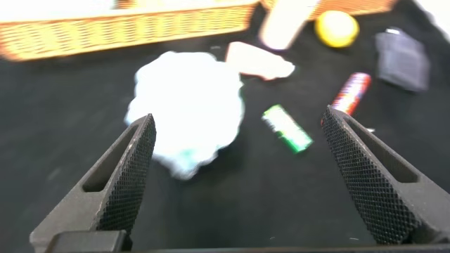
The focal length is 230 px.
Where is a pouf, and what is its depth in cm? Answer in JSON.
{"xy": [190, 105], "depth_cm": 24.4}
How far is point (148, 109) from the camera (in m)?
0.250
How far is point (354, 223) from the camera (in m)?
0.327
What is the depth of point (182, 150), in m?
0.256
